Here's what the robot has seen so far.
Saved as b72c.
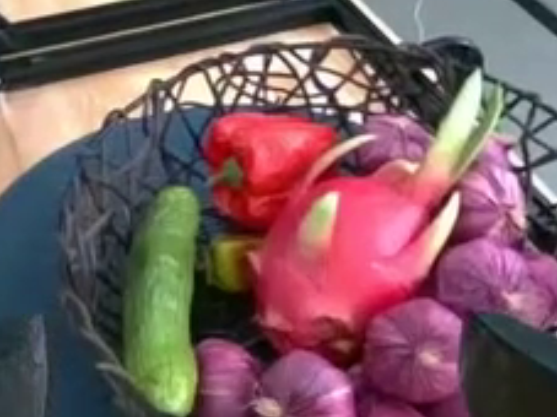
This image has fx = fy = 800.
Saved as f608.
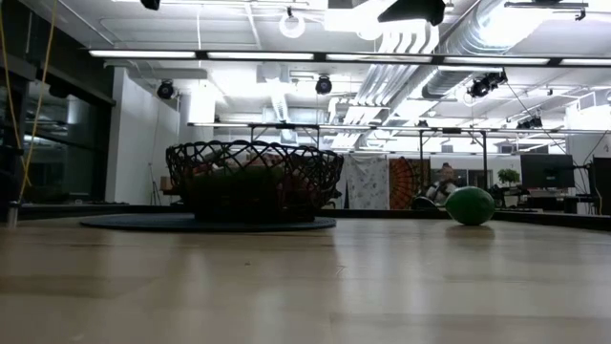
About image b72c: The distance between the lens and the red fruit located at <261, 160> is 0.461 metres.
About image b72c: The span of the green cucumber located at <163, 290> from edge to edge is 0.034 metres.
